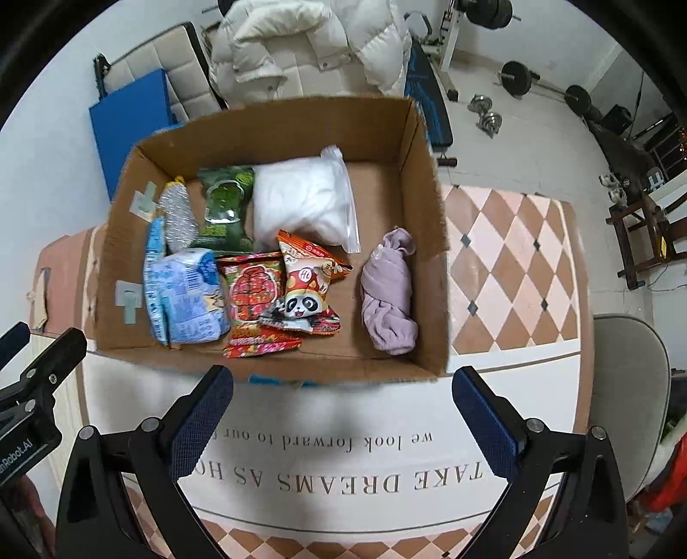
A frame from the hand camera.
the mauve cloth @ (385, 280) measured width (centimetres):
4.7
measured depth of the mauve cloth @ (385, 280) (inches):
9.6
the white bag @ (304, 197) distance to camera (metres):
0.241
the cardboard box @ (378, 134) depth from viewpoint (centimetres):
25.9
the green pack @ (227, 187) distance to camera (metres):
0.268
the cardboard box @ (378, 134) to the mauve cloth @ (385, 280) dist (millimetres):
167
